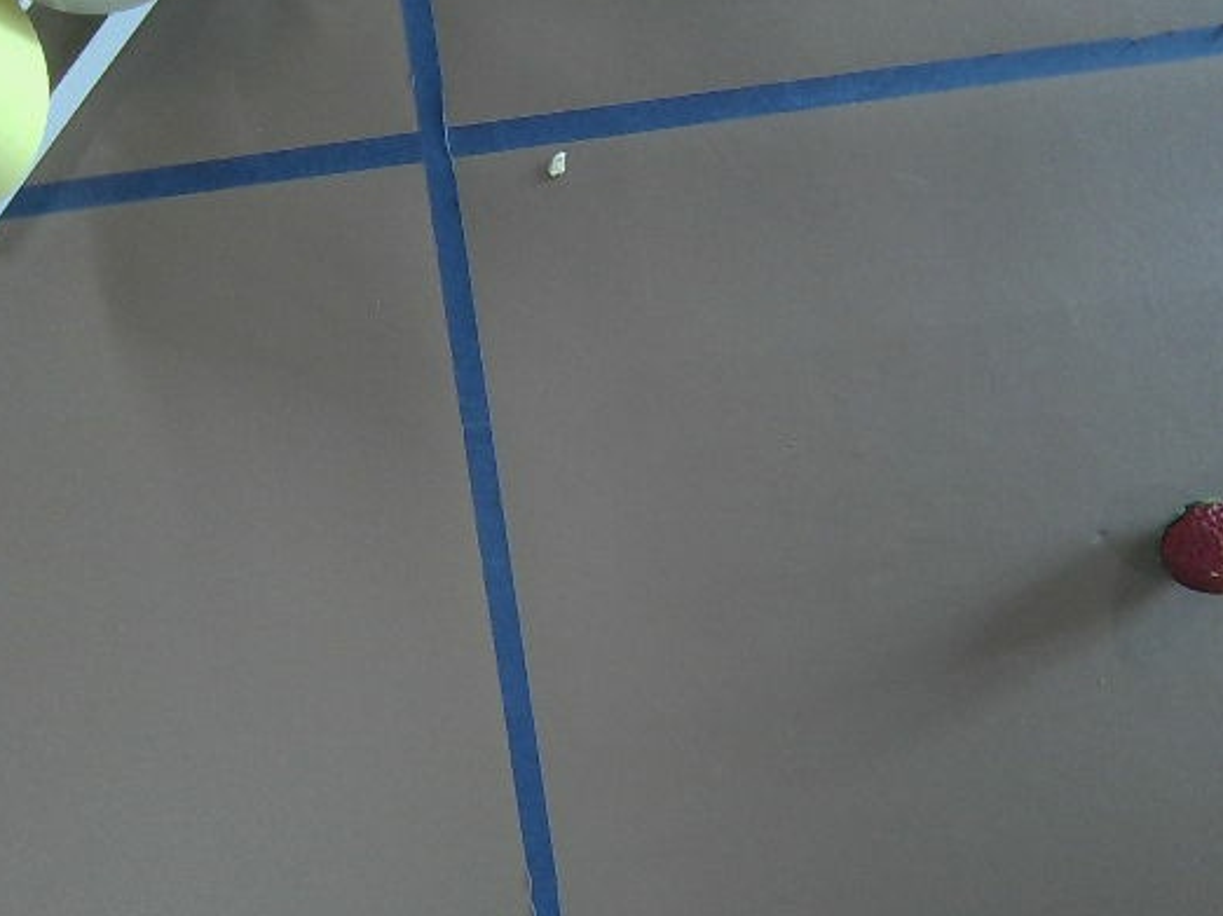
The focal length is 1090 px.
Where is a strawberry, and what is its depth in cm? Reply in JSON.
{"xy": [1214, 554], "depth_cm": 34.3}
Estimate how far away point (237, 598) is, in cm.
37.0
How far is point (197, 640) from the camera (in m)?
0.371
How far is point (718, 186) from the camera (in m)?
0.361
